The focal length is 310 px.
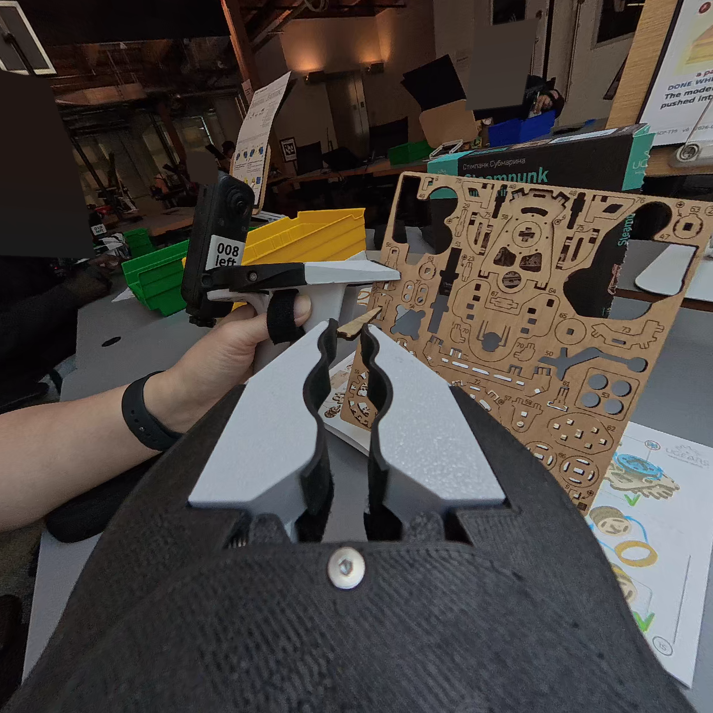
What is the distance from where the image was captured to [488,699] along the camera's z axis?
1.56 inches

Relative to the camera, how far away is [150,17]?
11.497 ft

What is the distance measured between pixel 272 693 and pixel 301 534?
0.657 ft

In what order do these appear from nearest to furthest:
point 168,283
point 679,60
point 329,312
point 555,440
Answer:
point 555,440 → point 329,312 → point 679,60 → point 168,283

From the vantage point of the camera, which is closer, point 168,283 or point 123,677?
point 123,677

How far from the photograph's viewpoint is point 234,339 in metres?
0.222

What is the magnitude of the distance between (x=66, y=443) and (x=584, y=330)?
1.214ft

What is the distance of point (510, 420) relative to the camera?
189mm

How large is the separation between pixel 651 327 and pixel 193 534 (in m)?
0.212

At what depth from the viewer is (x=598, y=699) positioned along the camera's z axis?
4.0 cm

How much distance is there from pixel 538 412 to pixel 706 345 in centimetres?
22.8

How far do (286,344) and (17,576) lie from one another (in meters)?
1.459

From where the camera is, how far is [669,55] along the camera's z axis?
0.276m

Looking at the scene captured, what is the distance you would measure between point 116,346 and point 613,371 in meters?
0.723

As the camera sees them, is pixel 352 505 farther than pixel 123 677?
Yes

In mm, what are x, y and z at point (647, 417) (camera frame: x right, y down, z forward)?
(214, 44, 237)

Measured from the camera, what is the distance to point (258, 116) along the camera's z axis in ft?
3.615

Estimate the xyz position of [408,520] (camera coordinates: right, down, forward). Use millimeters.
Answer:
(12, 37, 73)

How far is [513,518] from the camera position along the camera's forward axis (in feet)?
0.204

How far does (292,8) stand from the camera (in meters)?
4.594

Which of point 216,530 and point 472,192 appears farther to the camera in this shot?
point 472,192

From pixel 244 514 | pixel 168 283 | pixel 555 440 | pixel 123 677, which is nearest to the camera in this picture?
pixel 123 677

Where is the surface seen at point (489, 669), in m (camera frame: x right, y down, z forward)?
(0.017, 0.040, 0.042)
